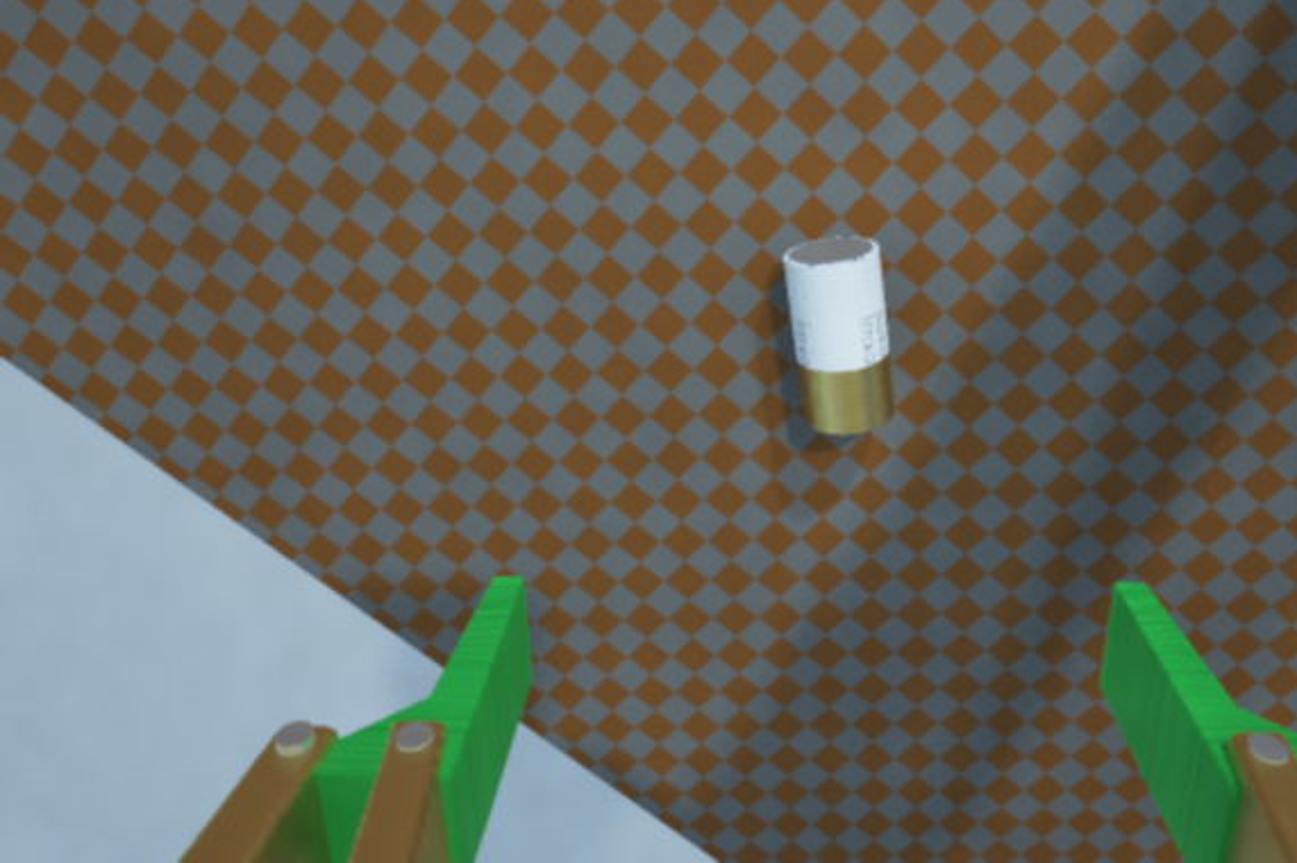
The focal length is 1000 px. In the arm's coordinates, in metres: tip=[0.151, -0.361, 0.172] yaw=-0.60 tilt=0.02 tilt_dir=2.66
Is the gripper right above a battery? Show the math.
Battery: at (841, 334)
Where the gripper would land: (798, 350)
Offset right in the image ≈ 0.012 m
Offset up in the image ≈ 0.008 m
Image right, in the arm's axes = (cos(yaw), sin(yaw)) = (cos(-0.60), sin(-0.60)) = (0.825, -0.565)
Image up, in the arm's axes = (-sin(yaw), cos(yaw)) = (0.565, 0.825)
Move = offset right × image right + offset up × image up = 0.012 × (0.825, -0.565) + 0.008 × (0.565, 0.825) = (0.014, 0.000) m
Target = tip + move = (0.151, -0.361) + (0.014, 0.000) = (0.165, -0.361) m
Length of the move = √(0.014² + 0.000²) = 0.014 m
Lined up (within 0.02 m)? 0.014 < 0.02, so yes
